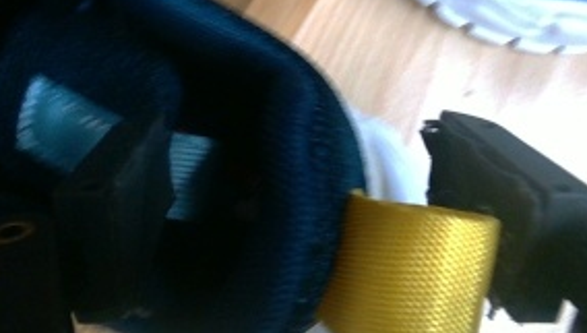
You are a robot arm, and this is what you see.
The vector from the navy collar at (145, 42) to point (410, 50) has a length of 11.0 cm.
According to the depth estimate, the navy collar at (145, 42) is 11.3 cm from the camera.
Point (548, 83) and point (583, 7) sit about 3.2 cm from each other.
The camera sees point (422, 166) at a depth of 17.7 cm.
